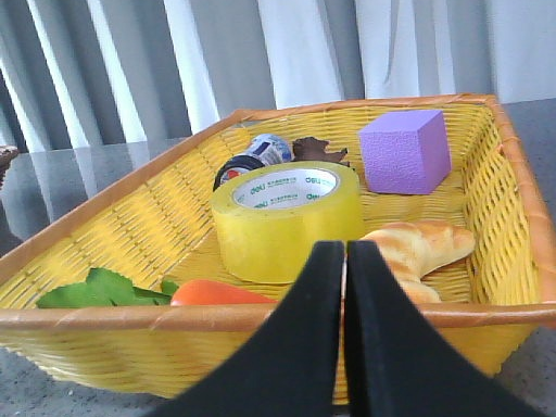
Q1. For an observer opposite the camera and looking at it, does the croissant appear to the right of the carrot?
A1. no

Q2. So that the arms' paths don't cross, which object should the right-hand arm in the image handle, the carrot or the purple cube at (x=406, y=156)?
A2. the purple cube

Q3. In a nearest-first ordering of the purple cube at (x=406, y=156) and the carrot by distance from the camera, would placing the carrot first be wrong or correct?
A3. correct

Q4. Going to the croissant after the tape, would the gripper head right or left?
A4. right

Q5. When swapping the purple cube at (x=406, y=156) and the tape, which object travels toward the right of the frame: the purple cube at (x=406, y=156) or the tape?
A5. the tape

